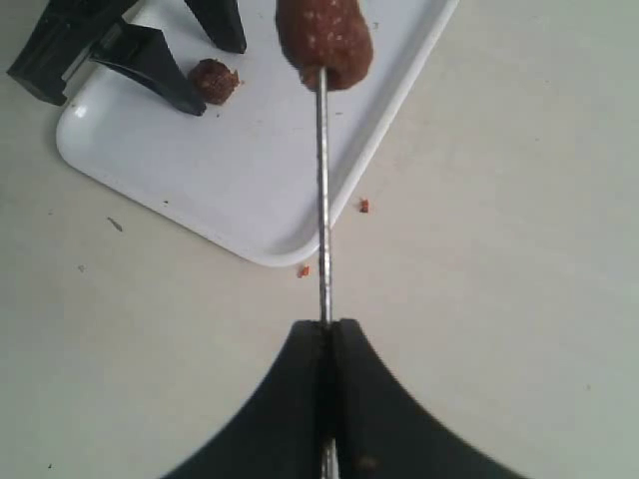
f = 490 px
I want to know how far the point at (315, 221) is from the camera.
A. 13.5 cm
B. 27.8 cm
B
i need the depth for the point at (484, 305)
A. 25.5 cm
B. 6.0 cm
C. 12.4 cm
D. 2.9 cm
A
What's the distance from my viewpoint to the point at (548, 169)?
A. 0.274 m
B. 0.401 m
A
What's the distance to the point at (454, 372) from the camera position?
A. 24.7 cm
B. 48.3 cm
A
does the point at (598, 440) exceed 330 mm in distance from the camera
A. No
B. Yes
A
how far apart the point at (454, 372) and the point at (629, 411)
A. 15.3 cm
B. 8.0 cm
B
